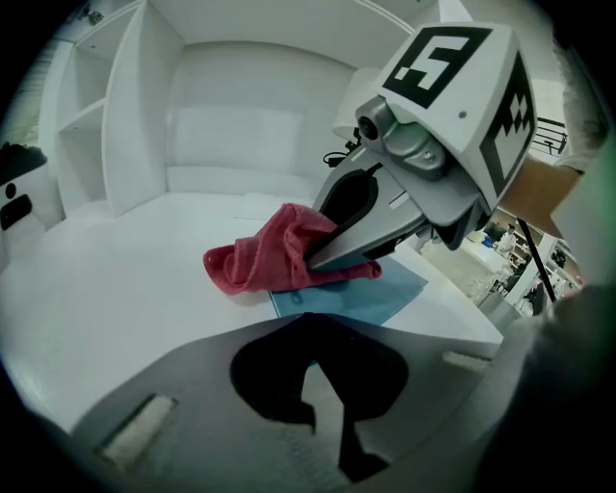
Find the flat blue notebook cover and give the pixel. Answer 'None' if you can't see it. -> column 375, row 293
